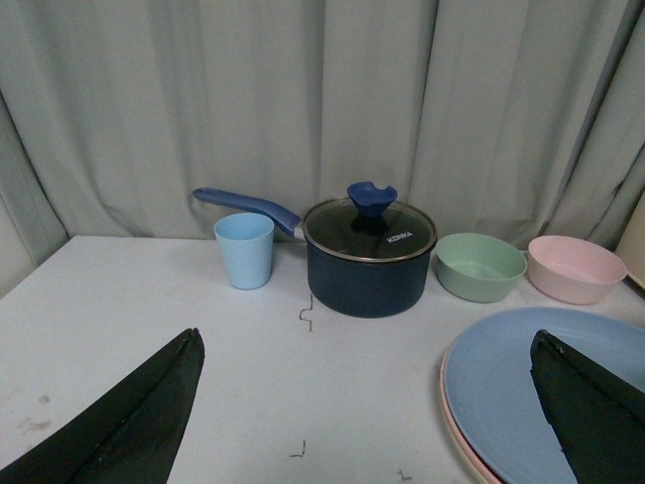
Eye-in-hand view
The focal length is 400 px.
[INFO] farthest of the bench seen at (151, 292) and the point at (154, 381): bench seen at (151, 292)
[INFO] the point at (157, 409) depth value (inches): 3.1
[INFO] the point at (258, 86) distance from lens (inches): 19.4
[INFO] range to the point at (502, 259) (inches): 22.7
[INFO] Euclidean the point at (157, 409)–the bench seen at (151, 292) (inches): 19.8
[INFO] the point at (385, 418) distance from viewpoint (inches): 14.7
